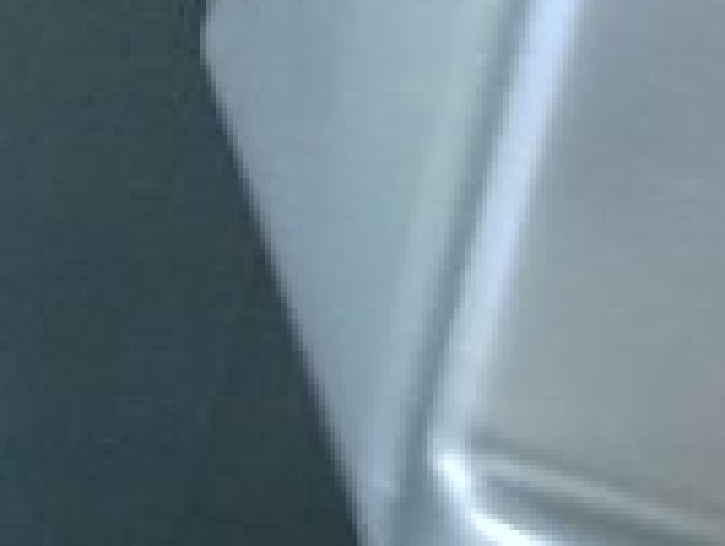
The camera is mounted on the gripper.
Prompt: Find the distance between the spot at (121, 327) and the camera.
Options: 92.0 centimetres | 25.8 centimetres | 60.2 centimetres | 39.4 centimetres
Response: 60.2 centimetres

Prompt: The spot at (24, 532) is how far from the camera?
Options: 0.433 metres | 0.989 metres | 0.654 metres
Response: 0.654 metres

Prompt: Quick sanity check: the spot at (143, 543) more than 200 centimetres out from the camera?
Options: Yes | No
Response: No

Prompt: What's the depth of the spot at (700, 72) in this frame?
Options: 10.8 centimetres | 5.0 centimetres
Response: 10.8 centimetres

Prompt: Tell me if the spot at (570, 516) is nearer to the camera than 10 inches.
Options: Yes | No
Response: Yes

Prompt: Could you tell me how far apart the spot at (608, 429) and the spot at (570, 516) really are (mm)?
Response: 7 millimetres

